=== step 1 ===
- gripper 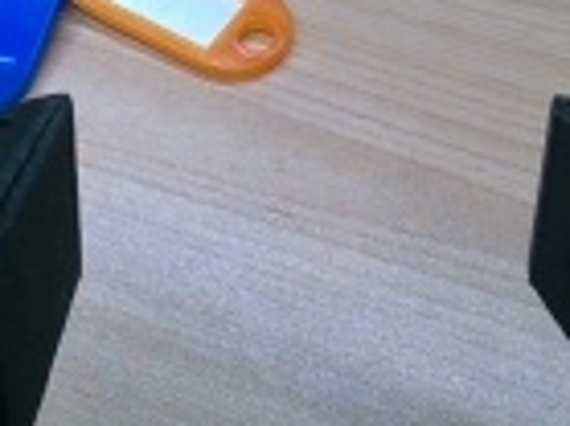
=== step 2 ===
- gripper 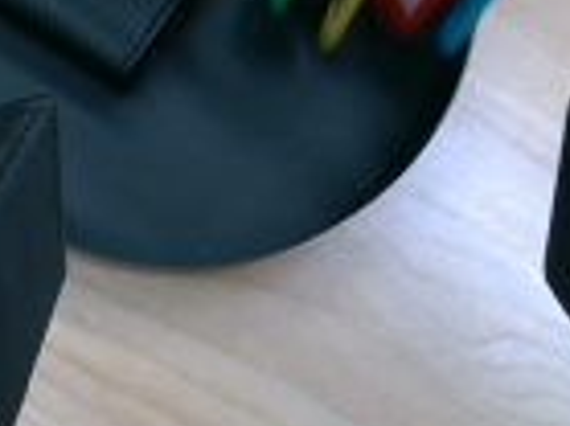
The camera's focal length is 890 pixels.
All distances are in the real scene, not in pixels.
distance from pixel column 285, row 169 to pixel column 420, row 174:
1.5 inches
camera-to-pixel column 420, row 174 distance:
9.8 inches
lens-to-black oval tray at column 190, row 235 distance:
9.3 inches
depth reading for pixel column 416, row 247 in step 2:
9.7 inches
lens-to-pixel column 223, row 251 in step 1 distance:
5.6 inches
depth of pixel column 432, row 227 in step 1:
5.6 inches
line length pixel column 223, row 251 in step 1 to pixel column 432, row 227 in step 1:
1.3 inches
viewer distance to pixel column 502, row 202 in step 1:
5.7 inches
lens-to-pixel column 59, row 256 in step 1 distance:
3.7 inches
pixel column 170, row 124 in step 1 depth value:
6.1 inches
